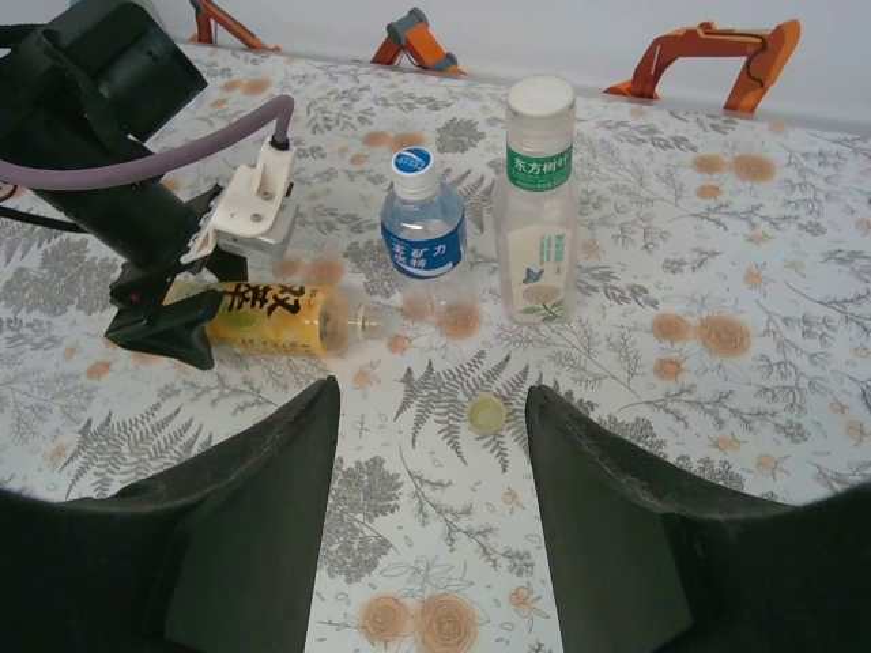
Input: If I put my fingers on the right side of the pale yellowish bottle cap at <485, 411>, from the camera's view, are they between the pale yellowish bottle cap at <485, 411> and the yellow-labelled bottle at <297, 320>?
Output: No.
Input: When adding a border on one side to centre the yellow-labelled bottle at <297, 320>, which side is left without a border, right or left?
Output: Right.
